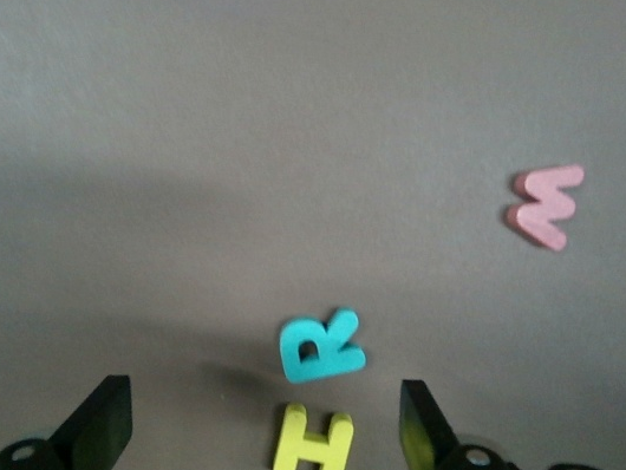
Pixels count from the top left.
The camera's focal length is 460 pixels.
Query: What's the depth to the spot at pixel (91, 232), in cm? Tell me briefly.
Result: The spot at pixel (91, 232) is at a depth of 18.3 cm.
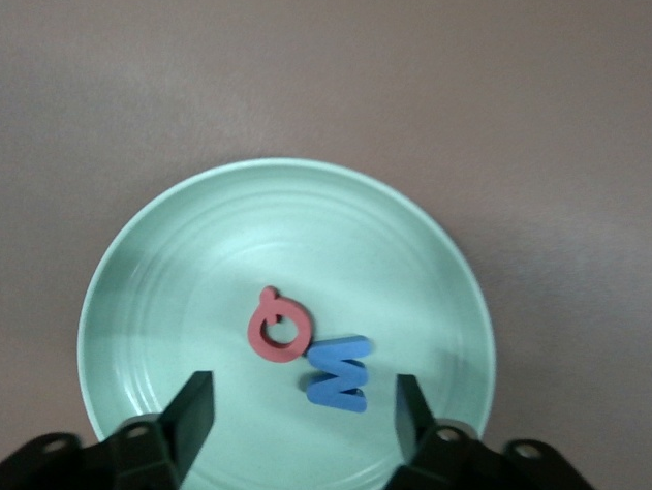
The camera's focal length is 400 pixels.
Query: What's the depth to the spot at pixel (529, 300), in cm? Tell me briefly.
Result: The spot at pixel (529, 300) is at a depth of 20.8 cm.
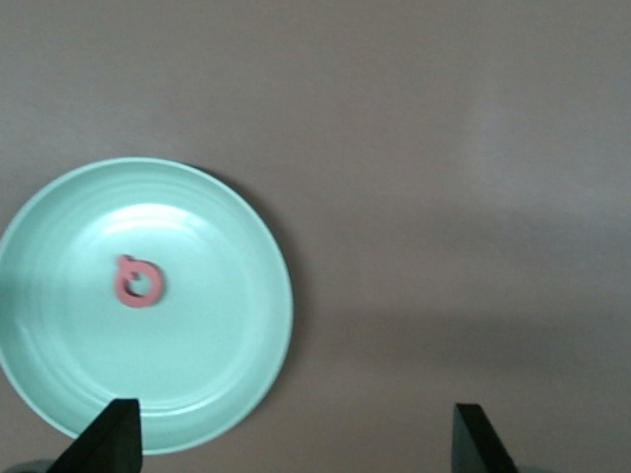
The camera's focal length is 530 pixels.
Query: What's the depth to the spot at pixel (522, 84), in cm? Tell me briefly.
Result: The spot at pixel (522, 84) is at a depth of 37.2 cm.
